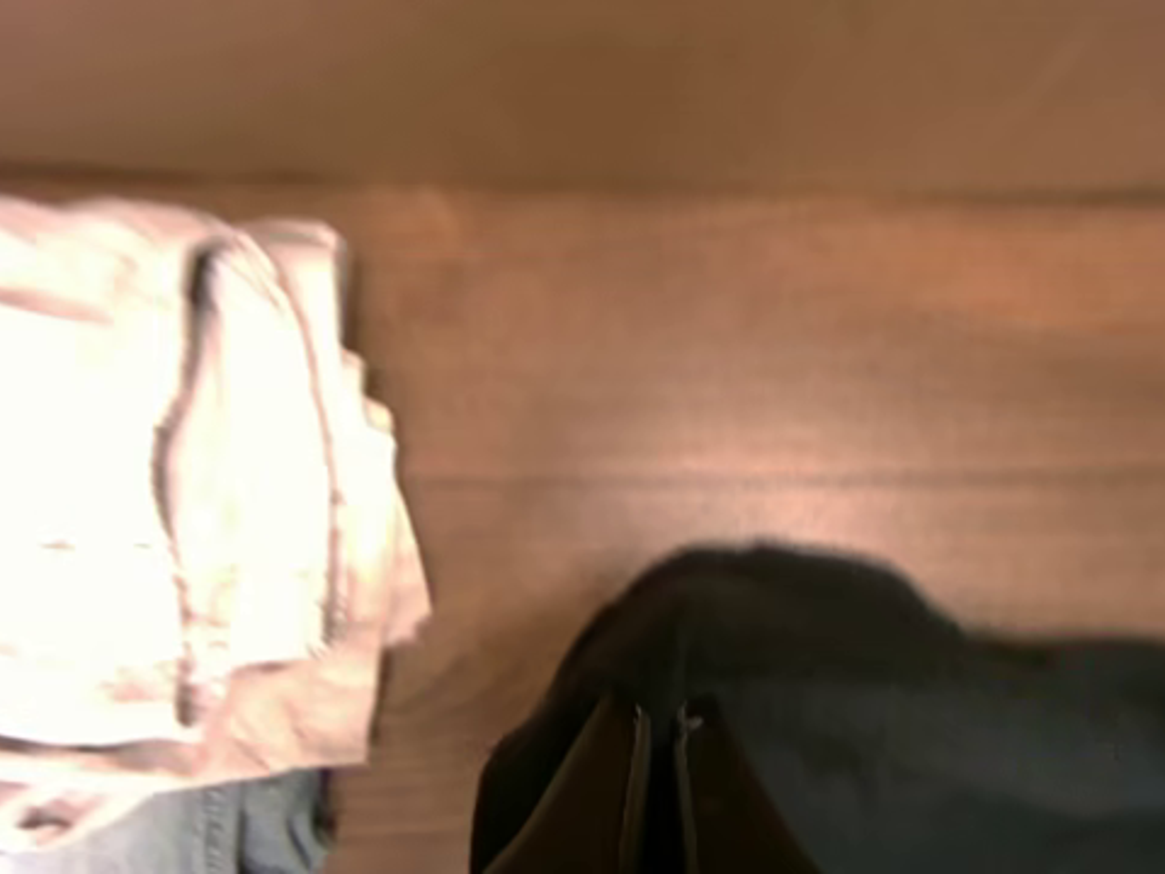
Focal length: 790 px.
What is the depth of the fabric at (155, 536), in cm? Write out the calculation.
Real span ≈ 24.6 cm
Opposite edges: (155, 205), (155, 792)
Apparent span = 792 - 205 = 587 px
Depth = focal length × real span / apparent span = 790 × 24.6 / 587 = 33.1 cm
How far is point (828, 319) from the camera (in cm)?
44.1
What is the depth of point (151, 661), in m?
0.323
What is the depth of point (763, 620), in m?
0.396
